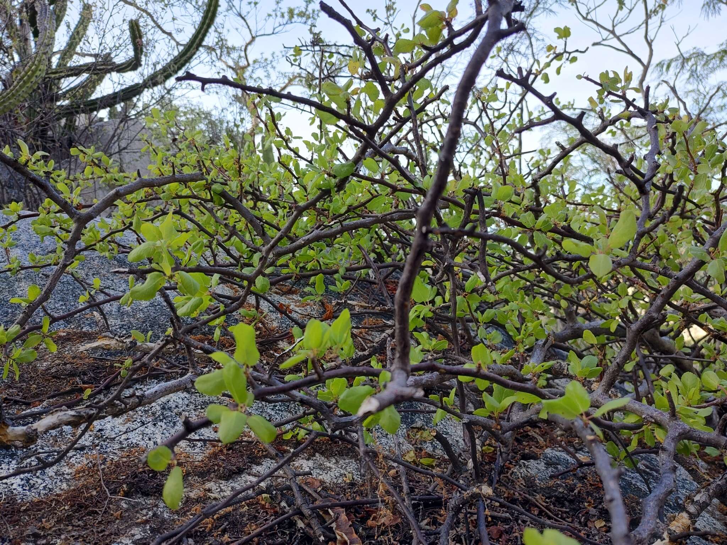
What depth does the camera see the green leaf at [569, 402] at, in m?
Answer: 0.433 m
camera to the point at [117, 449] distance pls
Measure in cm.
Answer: 64.8 cm
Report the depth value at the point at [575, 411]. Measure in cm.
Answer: 43.3 cm
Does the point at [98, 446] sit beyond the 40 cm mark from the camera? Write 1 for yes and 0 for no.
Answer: 1
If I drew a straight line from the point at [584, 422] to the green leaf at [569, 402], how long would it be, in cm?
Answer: 2.0 cm
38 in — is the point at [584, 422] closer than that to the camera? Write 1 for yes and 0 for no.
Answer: 1
